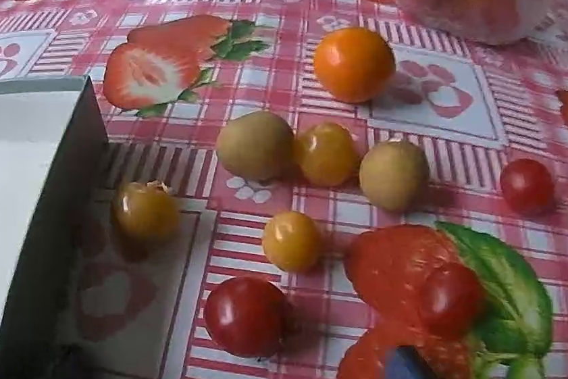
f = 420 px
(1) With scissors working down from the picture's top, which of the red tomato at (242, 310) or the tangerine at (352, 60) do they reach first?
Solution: the tangerine
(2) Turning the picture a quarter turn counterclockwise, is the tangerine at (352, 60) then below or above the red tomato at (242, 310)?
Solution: above
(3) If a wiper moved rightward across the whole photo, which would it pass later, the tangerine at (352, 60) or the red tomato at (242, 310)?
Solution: the tangerine
